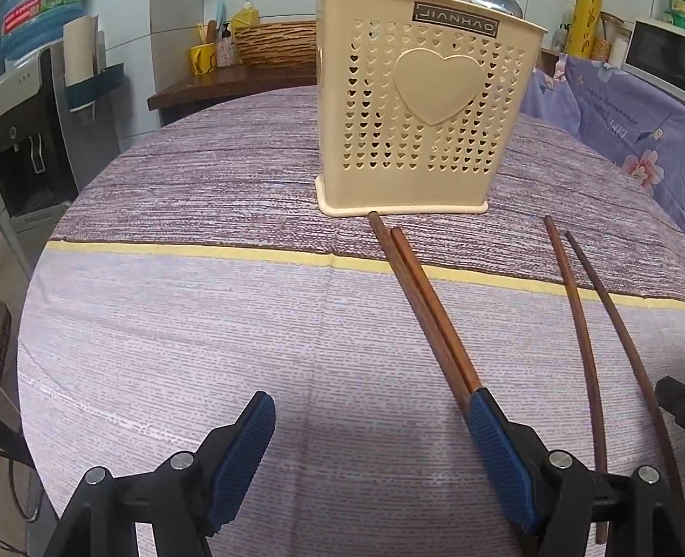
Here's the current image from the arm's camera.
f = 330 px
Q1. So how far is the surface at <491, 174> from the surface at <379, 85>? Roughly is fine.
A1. About 111 millimetres.

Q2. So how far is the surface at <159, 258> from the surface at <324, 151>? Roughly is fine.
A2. About 128 millimetres.

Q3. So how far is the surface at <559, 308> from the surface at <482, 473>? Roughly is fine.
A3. About 119 millimetres.

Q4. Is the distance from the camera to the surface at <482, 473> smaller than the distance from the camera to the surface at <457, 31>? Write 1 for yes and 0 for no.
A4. 1

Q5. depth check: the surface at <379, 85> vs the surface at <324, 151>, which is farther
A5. The surface at <324, 151> is more distant.

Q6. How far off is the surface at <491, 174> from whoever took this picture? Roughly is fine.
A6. Looks like 221 millimetres.

